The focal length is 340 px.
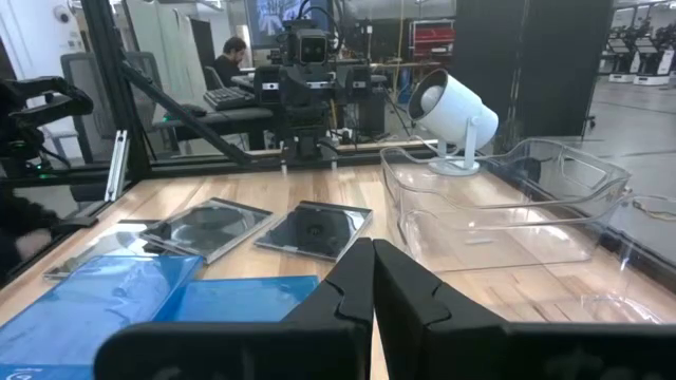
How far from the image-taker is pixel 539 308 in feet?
1.090

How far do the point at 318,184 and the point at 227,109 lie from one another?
2.089 feet

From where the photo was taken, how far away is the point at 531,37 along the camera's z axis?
3392 mm

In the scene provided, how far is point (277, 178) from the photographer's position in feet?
2.278

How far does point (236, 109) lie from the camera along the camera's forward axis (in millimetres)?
1144

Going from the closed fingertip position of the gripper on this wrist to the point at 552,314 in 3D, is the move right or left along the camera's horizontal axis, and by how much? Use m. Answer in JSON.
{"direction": "right", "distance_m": 0.192}

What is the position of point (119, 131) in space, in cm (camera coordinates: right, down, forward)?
(-44.0, -12.2, 68.6)

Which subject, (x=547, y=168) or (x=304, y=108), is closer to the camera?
(x=547, y=168)

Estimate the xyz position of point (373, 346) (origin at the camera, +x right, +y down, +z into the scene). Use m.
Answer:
(0.030, 0.135, 0.300)

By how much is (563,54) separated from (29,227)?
422.5 centimetres

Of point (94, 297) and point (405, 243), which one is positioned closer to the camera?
point (94, 297)

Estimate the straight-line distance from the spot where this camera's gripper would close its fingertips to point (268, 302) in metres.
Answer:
0.247

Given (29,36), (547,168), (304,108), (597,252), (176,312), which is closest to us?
(176,312)

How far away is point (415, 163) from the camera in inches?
29.46

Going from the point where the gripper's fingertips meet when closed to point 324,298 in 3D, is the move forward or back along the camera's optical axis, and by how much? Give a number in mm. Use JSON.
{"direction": "back", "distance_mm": 42}

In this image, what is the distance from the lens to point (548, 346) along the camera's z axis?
3.6 centimetres

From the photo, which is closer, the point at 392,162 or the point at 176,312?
the point at 176,312

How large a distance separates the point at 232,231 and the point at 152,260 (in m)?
0.117

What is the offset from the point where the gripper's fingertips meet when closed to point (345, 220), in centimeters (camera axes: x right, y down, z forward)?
(0.0, 2.3, 40.6)

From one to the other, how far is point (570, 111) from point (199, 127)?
401.4 cm

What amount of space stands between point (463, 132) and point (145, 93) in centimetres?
62.0

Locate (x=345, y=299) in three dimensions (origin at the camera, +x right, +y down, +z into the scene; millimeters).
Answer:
(1, 21, 67)

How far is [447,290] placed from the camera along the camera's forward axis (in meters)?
0.071

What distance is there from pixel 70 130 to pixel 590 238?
2127mm

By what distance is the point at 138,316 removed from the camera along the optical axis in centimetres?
30.8

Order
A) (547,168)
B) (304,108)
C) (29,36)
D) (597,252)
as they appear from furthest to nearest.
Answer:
(29,36), (304,108), (547,168), (597,252)

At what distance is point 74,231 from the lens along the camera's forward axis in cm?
52.2
